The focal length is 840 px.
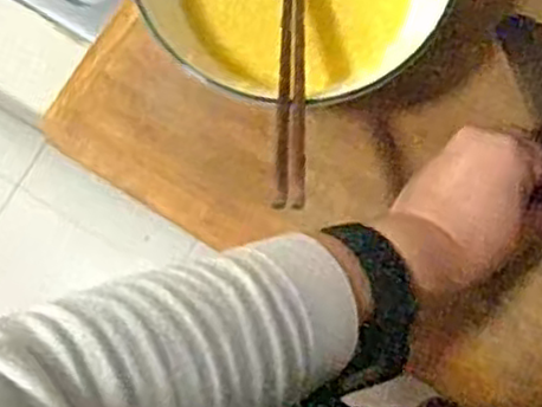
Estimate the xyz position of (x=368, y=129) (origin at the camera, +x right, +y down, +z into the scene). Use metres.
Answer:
(0.065, -0.049, 0.553)

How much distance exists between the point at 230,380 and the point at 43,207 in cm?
118.2

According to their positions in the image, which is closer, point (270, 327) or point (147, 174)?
point (270, 327)

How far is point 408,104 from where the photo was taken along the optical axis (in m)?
0.552

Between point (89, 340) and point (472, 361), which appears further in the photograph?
point (472, 361)

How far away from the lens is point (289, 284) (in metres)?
0.389

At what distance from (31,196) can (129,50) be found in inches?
37.78

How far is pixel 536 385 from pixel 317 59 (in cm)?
23.9

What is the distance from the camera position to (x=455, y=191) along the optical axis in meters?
0.463

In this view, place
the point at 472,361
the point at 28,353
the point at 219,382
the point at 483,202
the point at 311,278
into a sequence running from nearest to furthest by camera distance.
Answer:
the point at 28,353, the point at 219,382, the point at 311,278, the point at 483,202, the point at 472,361

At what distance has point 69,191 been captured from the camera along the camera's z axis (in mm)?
1487

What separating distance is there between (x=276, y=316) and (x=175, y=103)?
0.227 metres

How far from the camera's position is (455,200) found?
0.461 metres

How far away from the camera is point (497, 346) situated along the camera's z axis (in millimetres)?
518

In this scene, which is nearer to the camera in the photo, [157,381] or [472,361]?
[157,381]

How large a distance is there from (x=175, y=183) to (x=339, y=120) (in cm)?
11.5

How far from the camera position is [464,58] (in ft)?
1.792

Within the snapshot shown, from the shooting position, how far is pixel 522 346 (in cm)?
51.4

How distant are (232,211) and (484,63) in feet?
0.629

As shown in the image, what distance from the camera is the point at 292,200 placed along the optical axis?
0.432 m

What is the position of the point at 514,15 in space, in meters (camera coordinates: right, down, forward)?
(0.161, -0.124, 0.544)

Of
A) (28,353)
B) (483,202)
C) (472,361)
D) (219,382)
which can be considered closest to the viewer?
(28,353)

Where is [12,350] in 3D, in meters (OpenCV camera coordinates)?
(-0.095, 0.054, 0.322)
